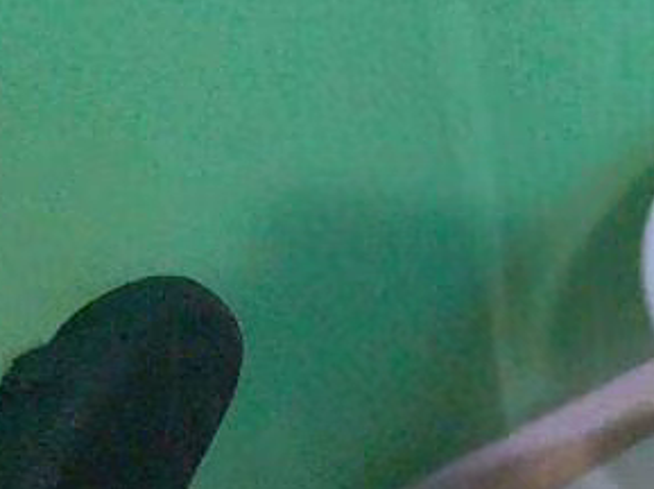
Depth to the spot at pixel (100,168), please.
~5.2 inches

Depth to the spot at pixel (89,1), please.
~4.7 inches

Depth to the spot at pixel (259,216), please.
~5.7 inches

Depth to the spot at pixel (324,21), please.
~5.2 inches

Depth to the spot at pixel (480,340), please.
~7.2 inches

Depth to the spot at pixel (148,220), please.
~5.5 inches

